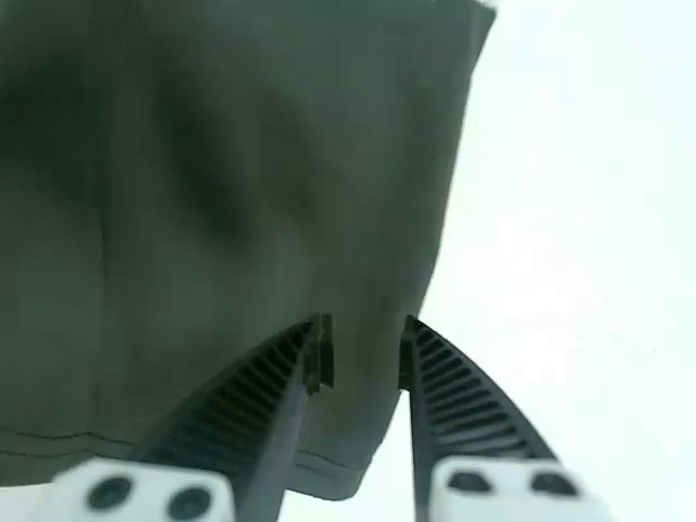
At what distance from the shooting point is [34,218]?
14.5 centimetres

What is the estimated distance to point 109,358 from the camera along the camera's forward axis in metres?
0.157

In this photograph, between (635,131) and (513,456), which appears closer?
(513,456)

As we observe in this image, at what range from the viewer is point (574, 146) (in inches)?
7.57

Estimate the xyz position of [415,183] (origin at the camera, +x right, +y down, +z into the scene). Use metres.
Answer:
(0.020, -0.027, 0.167)

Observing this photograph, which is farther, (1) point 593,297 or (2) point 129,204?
(1) point 593,297

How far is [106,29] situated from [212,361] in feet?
0.334

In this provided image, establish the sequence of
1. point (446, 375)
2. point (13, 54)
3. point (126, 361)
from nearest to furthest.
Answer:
point (446, 375)
point (13, 54)
point (126, 361)

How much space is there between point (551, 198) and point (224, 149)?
0.416 feet

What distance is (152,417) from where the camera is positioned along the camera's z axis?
16.0 cm

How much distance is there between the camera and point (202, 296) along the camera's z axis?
15.8 centimetres

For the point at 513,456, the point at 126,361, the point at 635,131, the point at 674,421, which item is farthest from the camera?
the point at 674,421

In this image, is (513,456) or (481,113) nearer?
(513,456)

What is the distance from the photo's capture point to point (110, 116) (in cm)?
14.3

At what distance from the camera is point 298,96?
0.498 ft

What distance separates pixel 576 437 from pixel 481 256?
0.102m

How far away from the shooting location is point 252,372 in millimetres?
109

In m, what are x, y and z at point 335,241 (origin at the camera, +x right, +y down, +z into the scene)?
(-0.008, -0.007, 0.165)

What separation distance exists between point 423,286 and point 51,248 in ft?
0.394

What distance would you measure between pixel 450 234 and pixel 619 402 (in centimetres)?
11.8

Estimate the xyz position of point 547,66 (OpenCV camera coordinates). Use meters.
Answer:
(0.070, -0.072, 0.182)

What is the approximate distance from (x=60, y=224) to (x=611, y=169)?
0.199 m

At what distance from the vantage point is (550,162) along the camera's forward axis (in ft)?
0.630
